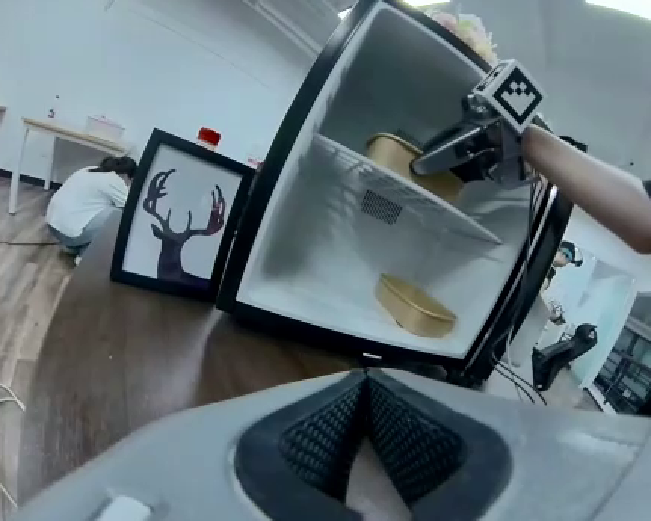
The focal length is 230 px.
(1) Tell me how far into the scene the spot at pixel (372, 175) sits, measured from the camera.
A. 0.197 meters
B. 0.339 meters
C. 0.067 meters
D. 0.115 meters
Solution: B
(2) Find the depth of the spot at pixel (429, 212).
A. 0.880 meters
B. 0.405 meters
Solution: B
(3) In three-dimensional space, how far apart are the spot at pixel (426, 351) and the spot at pixel (212, 325)?
A. 0.206 meters
B. 0.314 meters
C. 0.088 meters
D. 0.135 meters
Solution: B
(4) Please compare the spot at pixel (518, 258) and the spot at pixel (289, 154) and say which is nearer to the camera.
A. the spot at pixel (518, 258)
B. the spot at pixel (289, 154)
Solution: B
(5) Of the spot at pixel (340, 249) and the spot at pixel (426, 351), which lies nearer to the camera?
A. the spot at pixel (340, 249)
B. the spot at pixel (426, 351)
Solution: B
